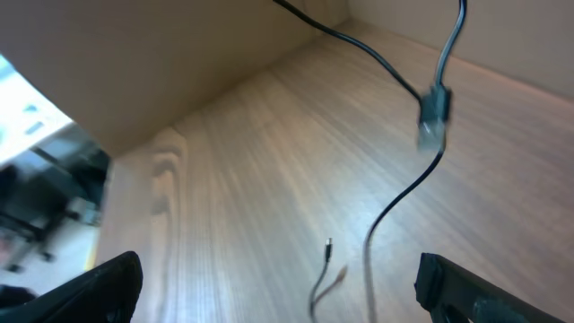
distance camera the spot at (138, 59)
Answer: 28.0 inches
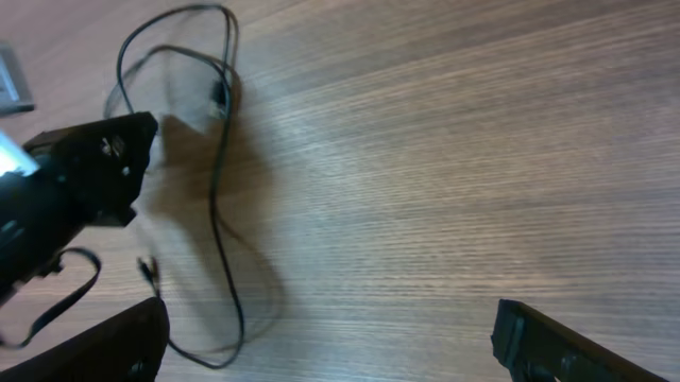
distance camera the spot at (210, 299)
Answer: 11.5 inches
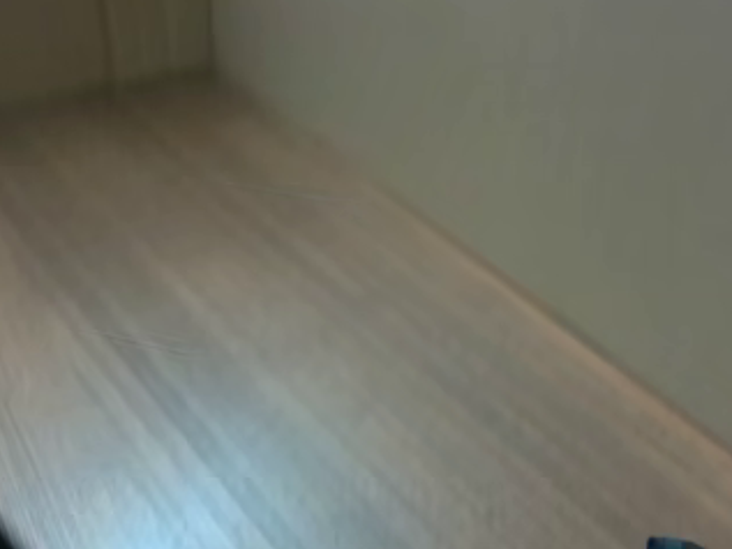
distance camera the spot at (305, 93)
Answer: 26.8 inches
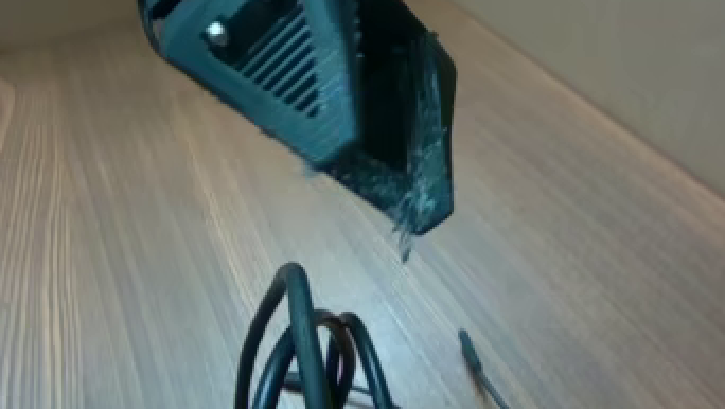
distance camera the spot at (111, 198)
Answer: 24.5 inches
